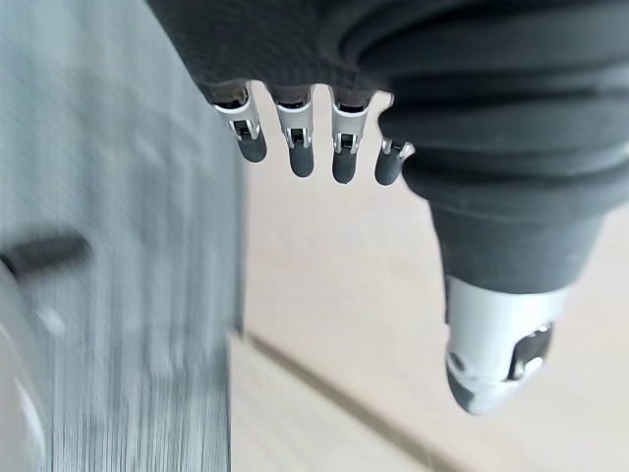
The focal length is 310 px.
Q1. Estimate how far from the lens the surface at column 155, row 406 is. A rough figure will do. Reply in plain English.
A1. It's about 25 inches away.

Q2. What distance is there between the surface at column 381, row 89 and the surface at column 351, row 172? A rough figure will do. Reply in plain English.
A2. roughly 5 inches

Q3. How much further from the lens than the surface at column 381, row 89 is the surface at column 152, row 88? A rough figure will do. Reply in plain English.
A3. That's about 20 inches.

Q4. How far back from the lens is the surface at column 148, row 227? A rough figure will do. Reply in plain English.
A4. Looks like 23 inches.

Q5. Does the surface at column 351, row 172 appear deeper in the image than the surface at column 115, row 236?
A5. no

Q6. Give the depth of the surface at column 388, row 247 relative to the camera. A rough figure will do. Reply in plain English.
A6. I'd estimate 15 inches.

